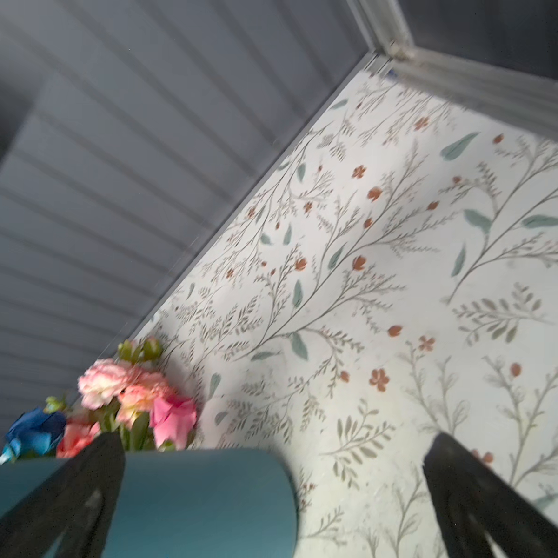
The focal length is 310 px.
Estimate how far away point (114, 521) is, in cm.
15.9
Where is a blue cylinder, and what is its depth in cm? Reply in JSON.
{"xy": [203, 502], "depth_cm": 20.0}
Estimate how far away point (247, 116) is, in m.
0.440
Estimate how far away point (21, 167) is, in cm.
38.3
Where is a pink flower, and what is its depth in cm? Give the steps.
Pixel: (172, 423)
Endpoints: (151, 419), (194, 424)
Apparent size = √((194 − 151)² + (424 − 419)²) = 43 px
Real size ≈ 4.7 cm
Depth = focal length × real size ÷ apparent size = 310 × 4.7 ÷ 43 = 33.9 cm
